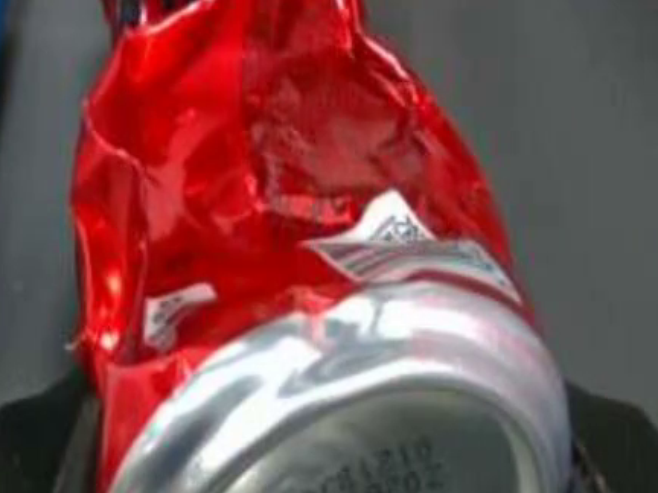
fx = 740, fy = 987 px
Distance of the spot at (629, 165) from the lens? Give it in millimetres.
165

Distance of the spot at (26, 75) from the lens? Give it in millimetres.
187

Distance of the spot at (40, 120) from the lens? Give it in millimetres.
176

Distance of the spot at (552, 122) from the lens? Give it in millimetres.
173

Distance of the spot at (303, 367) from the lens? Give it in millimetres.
82

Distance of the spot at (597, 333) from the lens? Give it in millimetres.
139

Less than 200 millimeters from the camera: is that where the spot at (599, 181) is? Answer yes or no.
yes

